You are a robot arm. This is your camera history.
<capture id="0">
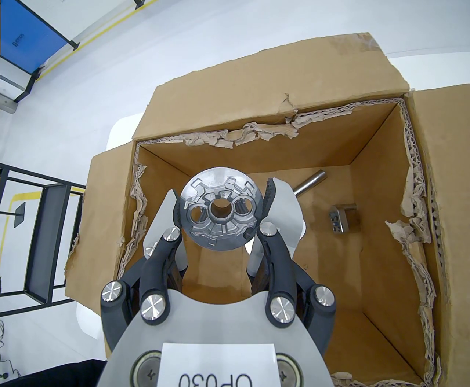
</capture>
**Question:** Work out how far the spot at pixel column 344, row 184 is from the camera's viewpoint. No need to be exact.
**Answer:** 27 cm.

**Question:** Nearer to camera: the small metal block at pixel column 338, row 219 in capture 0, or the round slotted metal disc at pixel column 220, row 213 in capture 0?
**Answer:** The round slotted metal disc.

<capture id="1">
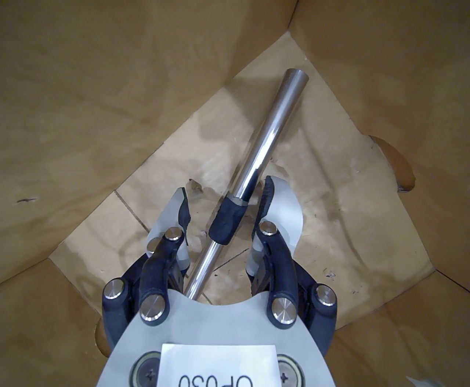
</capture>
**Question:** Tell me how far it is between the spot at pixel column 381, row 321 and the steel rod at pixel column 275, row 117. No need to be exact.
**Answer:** 19 cm.

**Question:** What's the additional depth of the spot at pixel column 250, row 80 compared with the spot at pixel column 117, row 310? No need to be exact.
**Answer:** 5 cm.

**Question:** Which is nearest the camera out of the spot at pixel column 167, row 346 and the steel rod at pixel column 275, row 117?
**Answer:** The spot at pixel column 167, row 346.

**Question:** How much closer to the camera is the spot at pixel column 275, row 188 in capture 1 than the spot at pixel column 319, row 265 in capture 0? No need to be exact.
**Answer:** 16 cm.

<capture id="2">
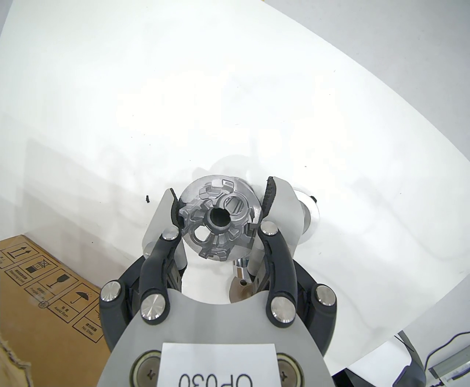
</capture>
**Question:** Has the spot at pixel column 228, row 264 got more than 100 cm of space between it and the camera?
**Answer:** No.

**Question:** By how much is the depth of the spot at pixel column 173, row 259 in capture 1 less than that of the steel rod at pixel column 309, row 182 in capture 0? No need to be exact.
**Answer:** 21 cm.

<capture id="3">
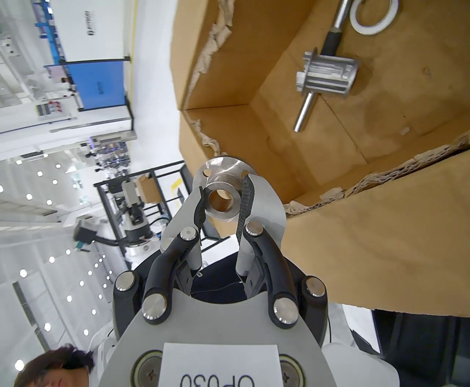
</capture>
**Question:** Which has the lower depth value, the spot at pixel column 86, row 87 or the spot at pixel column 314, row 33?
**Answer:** The spot at pixel column 314, row 33.

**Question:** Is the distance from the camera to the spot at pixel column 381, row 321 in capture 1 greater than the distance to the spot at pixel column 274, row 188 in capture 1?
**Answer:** Yes.

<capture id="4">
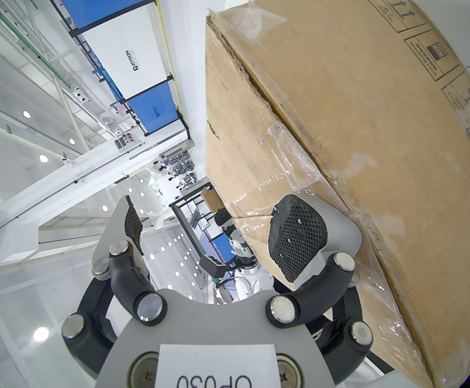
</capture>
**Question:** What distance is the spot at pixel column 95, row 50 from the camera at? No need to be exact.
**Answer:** 228 cm.

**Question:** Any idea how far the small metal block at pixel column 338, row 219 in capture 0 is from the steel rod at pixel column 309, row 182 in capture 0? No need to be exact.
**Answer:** 7 cm.

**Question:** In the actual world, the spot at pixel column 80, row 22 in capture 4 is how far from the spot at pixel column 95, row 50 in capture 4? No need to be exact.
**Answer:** 40 cm.

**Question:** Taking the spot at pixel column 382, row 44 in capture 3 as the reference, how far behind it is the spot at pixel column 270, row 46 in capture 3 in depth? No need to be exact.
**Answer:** 8 cm.

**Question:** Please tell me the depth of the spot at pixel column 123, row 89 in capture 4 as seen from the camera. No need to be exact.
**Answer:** 308 cm.

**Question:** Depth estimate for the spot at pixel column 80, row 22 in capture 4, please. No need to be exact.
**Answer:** 189 cm.

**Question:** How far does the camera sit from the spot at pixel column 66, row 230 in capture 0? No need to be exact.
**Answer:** 150 cm.

